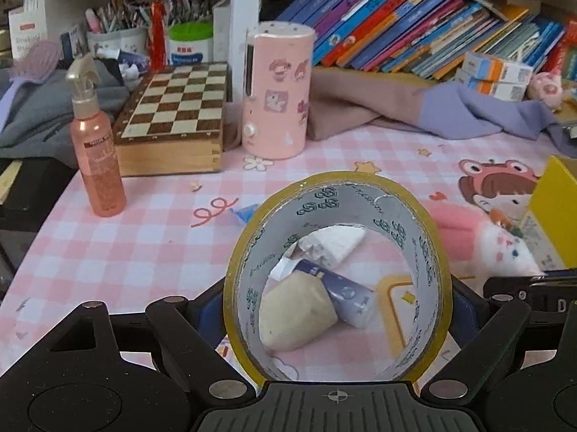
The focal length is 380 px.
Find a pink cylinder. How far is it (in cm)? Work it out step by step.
Pixel: (278, 88)
Endpoints: (244, 88), (309, 93)
Size in pixels = √((309 - 244)² + (93 - 88)²) = 65 px
Real size ≈ 8.0 cm
Distance = focal length · real size / size in pixels = 380 · 8.0 / 65 = 46.8 cm
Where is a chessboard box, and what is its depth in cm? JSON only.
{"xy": [172, 123], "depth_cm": 43.2}
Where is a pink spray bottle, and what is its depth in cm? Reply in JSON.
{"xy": [97, 149], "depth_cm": 31.0}
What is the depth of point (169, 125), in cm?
42.9
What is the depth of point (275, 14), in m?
0.619
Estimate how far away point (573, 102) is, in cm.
67.2
